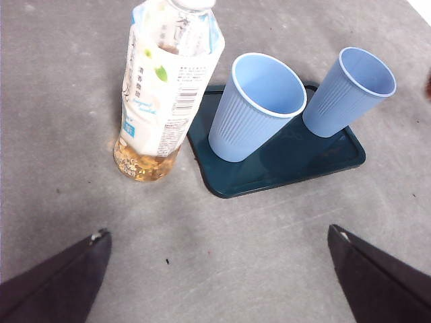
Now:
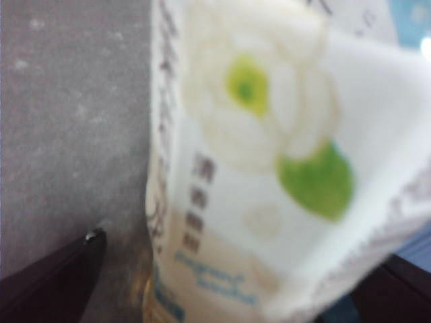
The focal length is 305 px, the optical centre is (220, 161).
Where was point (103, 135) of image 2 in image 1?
[89, 64]
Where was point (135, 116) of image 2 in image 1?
[110, 54]
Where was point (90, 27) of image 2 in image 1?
out of view
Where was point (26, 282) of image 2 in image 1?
on the gripper
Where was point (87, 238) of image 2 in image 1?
on the gripper
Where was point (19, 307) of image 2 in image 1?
on the gripper
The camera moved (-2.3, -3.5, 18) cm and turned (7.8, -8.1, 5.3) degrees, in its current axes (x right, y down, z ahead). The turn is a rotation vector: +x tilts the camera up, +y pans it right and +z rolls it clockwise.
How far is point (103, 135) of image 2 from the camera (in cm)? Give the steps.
Match in image 1: (89, 64)
Lens distortion: small
With the camera's turn undone = (89, 64) rotated by (-7.8, 8.1, -5.3) degrees = (135, 121)
Disparity in x = 135 - 103 = 32 px
Pixels from centre = 135 - 220 = -85 px
Depth = (focal length * move right - pixels from centre * move ahead) / disparity = (305 * (-2.3) - (-85) * 18) / 32 = (-701.5 - (-1530)) / 32 = 828.5 / 32 = 25.9 cm
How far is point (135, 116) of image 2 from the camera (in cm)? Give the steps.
Match in image 1: (110, 54)
Lens distortion: small
With the camera's turn undone = (110, 54) rotated by (-7.8, 8.1, -5.3) degrees = (153, 110)
Disparity in x = 153 - 135 = 18 px
Pixels from centre = 153 - 220 = -67 px
Depth = (focal length * move right - pixels from centre * move ahead) / disparity = (305 * (-2.3) - (-67) * 18) / 18 = (-701.5 - (-1206)) / 18 = 504.5 / 18 = 28.0 cm
